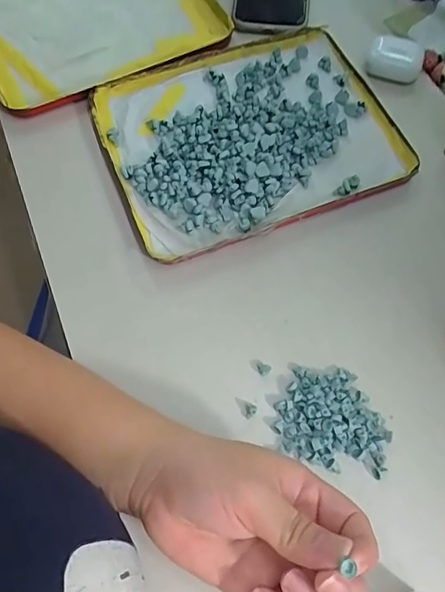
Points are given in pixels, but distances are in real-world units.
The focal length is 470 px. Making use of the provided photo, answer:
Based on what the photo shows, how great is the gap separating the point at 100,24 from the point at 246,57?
0.698 feet

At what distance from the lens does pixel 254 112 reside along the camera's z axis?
1.421ft

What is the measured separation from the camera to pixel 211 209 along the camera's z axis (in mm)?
388

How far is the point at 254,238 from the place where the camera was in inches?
14.94

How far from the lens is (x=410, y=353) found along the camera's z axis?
369 mm

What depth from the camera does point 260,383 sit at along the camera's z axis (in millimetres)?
337

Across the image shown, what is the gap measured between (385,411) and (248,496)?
144mm

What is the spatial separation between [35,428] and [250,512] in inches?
5.10

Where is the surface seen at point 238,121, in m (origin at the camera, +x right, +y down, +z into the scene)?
(0.014, -0.155, 0.419)

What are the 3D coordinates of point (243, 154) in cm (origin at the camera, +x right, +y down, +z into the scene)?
(1.8, -11.9, 39.6)

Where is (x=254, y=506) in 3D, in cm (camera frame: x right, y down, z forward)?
(1.6, 10.1, 22.7)

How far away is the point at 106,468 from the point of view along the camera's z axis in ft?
0.86

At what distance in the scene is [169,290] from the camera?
367 mm

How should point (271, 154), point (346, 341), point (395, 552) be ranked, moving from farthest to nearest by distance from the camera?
point (271, 154) > point (346, 341) > point (395, 552)

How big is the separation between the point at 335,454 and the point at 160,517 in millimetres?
125

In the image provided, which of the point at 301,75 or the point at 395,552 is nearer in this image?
the point at 395,552

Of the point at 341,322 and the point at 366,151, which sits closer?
the point at 341,322

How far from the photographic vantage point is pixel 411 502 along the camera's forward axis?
0.30 metres

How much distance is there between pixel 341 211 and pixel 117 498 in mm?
276

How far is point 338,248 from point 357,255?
0.058 feet

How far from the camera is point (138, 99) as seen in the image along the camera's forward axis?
455mm

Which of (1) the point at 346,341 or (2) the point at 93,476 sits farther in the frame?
(1) the point at 346,341

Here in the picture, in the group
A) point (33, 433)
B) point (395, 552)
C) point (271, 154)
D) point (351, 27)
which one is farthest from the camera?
point (351, 27)
